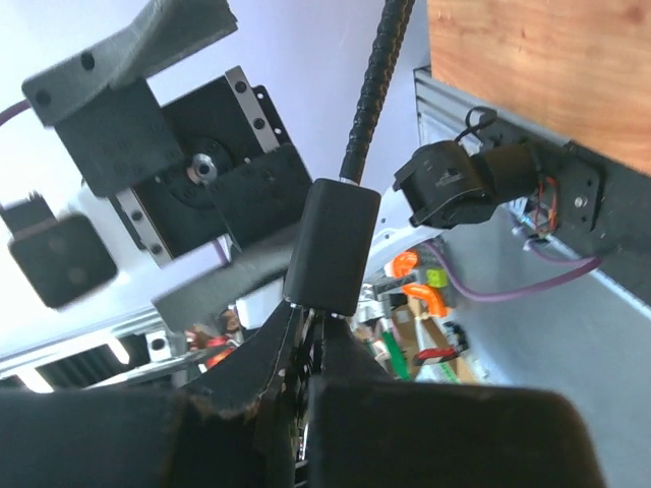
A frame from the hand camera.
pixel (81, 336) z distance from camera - 810 millimetres
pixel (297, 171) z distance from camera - 214 millimetres
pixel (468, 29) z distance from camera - 537 millimetres
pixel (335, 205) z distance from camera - 112 millimetres
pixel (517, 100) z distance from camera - 488 millimetres
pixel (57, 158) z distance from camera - 645 millimetres
